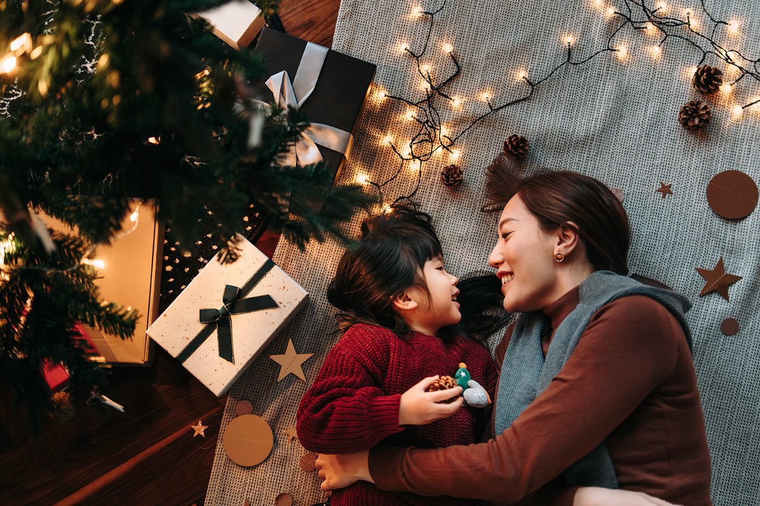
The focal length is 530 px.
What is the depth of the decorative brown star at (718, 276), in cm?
137.8
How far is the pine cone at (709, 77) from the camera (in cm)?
139.8
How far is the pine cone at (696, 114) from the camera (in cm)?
140.1
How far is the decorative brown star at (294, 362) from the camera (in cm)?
142.4
